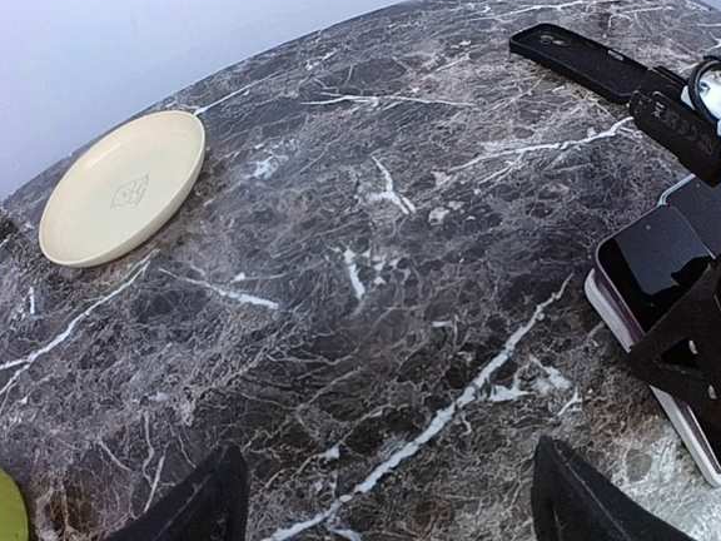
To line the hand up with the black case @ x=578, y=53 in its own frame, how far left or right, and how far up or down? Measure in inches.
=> 8.0 inches right, then 4.3 inches up
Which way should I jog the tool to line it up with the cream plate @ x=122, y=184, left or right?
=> left
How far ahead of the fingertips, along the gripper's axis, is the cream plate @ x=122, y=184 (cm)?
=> 30.7 centimeters
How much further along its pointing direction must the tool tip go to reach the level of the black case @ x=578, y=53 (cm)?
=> 37.5 centimeters
